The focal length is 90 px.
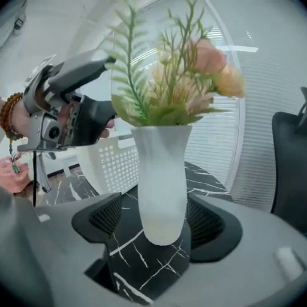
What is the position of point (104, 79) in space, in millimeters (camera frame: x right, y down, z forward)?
(-633, -940, 868)

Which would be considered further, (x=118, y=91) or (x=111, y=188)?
(x=118, y=91)

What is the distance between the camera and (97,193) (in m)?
0.334

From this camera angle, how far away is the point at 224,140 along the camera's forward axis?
0.456m

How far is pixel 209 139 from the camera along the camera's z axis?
1.675 feet

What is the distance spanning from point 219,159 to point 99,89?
1.537 m

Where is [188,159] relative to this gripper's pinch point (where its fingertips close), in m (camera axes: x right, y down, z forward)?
(0.254, -0.005, 0.523)

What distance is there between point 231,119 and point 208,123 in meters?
0.137

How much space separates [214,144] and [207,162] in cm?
13.4

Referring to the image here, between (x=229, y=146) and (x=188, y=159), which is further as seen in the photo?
(x=188, y=159)

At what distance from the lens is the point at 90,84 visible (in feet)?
3.576

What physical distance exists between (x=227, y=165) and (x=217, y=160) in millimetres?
69

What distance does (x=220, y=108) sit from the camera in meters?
0.417

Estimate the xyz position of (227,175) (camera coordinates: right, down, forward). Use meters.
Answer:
(0.485, 0.151, 0.491)

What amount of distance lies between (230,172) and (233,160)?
0.087 meters

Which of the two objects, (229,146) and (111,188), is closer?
(111,188)

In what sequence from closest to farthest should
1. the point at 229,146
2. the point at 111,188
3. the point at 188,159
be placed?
the point at 111,188 < the point at 229,146 < the point at 188,159

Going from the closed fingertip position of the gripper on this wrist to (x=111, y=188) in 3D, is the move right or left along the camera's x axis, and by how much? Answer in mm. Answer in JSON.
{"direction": "left", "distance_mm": 136}

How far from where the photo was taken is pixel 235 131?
400 millimetres

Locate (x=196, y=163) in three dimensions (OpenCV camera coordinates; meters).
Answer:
(0.303, 0.071, 0.602)

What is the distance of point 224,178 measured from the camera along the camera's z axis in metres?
0.509

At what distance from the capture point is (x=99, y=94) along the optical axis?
99.9 centimetres

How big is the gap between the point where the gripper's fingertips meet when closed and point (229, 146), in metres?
0.577

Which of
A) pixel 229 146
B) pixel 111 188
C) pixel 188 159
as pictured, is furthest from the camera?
pixel 188 159

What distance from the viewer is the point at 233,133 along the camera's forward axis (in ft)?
1.353

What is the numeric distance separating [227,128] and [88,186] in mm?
808
